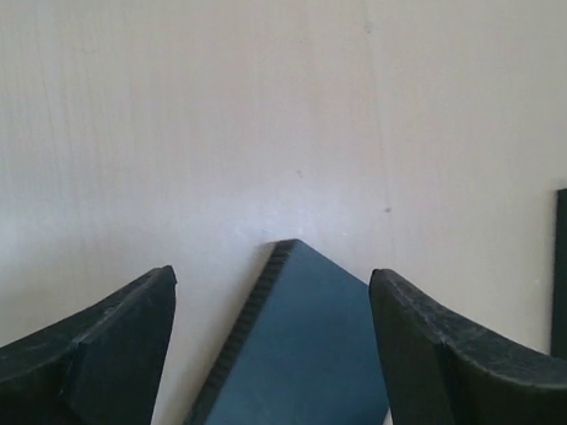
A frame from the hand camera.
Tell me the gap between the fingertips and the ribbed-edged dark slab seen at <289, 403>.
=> The distance from the fingertips to the ribbed-edged dark slab seen at <289, 403> is 116 millimetres.
